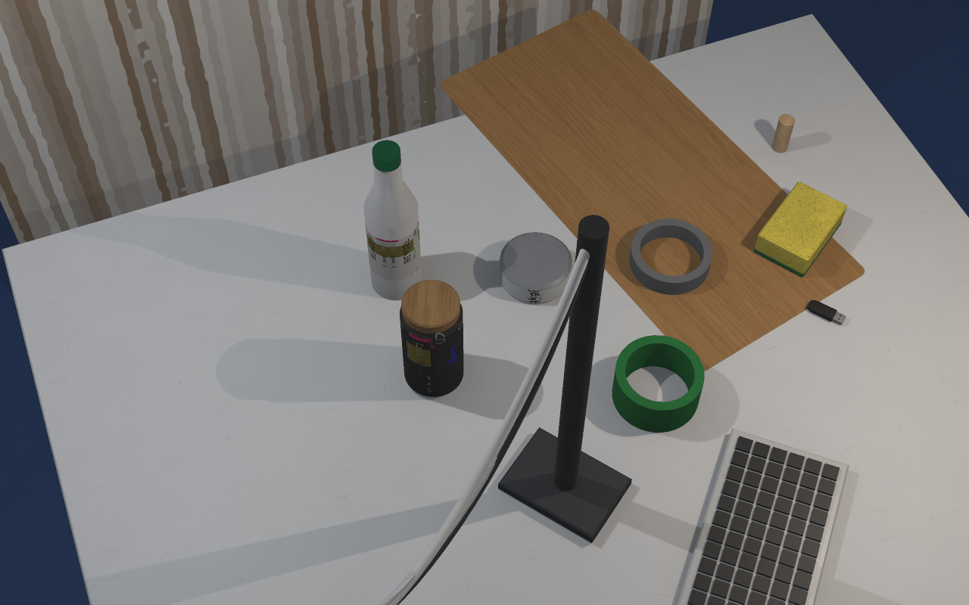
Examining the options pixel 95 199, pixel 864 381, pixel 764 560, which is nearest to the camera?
pixel 764 560

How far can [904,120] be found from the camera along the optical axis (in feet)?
9.670

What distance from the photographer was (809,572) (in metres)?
1.402

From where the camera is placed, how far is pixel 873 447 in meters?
1.506

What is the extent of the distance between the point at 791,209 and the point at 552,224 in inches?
11.35

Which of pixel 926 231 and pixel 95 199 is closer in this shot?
pixel 926 231

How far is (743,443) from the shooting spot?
148.8 centimetres

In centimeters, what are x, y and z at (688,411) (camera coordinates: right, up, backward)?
(22.3, -12.0, -150.0)

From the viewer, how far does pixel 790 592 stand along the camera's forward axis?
139.2 centimetres

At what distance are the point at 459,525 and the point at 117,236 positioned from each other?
715 mm

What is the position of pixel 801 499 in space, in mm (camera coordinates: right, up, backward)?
(335, -208, -1450)

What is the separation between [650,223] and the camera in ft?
5.424

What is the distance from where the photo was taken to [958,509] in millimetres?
1463

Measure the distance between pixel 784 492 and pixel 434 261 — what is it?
0.494 metres

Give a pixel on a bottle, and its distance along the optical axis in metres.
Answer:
(391, 226), 1.502 metres

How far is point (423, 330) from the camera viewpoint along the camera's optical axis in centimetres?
143.0

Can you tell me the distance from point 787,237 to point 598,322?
25.0 centimetres

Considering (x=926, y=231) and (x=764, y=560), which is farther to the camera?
(x=926, y=231)
